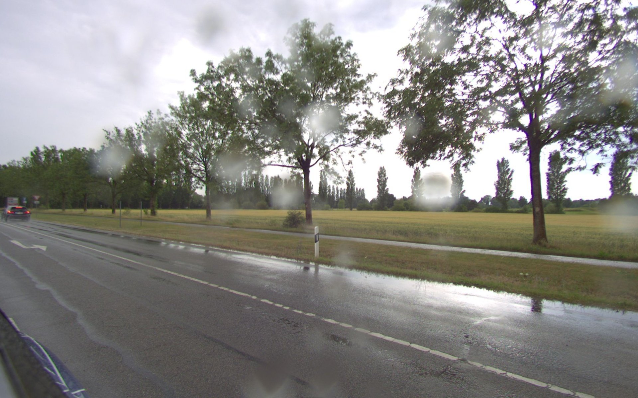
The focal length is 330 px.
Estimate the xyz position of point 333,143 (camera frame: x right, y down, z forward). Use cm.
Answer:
(141, -392, 2448)

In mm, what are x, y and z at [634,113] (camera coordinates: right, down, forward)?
(9035, -2309, 9349)

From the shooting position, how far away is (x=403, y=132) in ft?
46.6

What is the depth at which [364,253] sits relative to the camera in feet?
37.8

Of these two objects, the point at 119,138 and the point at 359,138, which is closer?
the point at 359,138

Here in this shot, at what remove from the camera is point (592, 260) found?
10397 mm

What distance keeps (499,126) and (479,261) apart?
5125 mm

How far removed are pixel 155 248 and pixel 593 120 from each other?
15019 millimetres

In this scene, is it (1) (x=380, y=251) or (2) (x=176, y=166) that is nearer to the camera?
(1) (x=380, y=251)

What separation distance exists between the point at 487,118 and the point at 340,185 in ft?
46.9

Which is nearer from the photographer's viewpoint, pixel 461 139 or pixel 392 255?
pixel 392 255

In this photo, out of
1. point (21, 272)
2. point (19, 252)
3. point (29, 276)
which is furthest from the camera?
point (19, 252)

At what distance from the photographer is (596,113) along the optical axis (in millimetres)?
9927

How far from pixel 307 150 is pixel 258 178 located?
10.1m

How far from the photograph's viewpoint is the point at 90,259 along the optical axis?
8981 millimetres

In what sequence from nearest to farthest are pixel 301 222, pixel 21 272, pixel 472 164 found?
pixel 21 272, pixel 472 164, pixel 301 222

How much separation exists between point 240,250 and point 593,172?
1474 centimetres

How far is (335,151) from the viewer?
24522 millimetres

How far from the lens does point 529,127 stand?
15106mm

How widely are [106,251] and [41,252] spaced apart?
183 cm

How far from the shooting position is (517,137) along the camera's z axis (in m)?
17.3

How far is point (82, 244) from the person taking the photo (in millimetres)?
12460

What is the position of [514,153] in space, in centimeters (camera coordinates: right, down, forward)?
(1174, -256, 1944)
